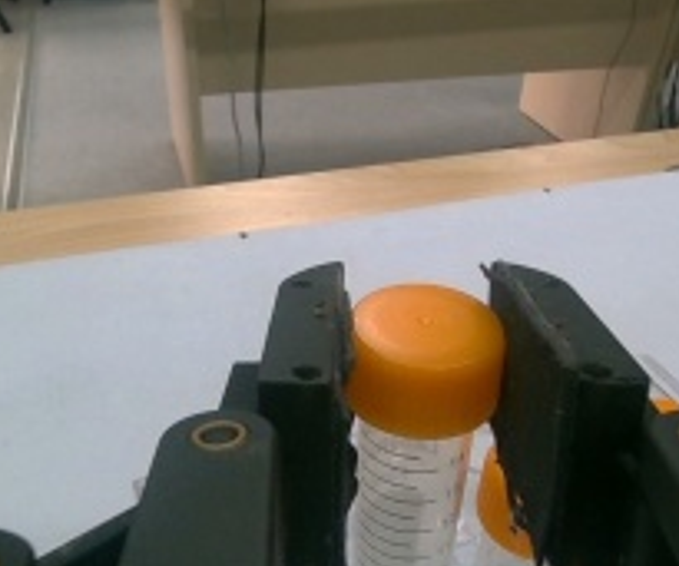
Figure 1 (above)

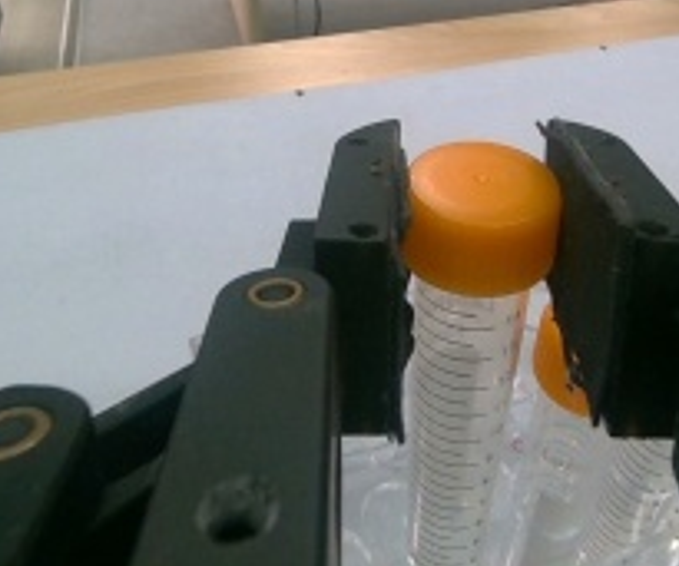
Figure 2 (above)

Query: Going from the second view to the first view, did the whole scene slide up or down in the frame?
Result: down
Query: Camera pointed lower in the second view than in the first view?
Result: yes
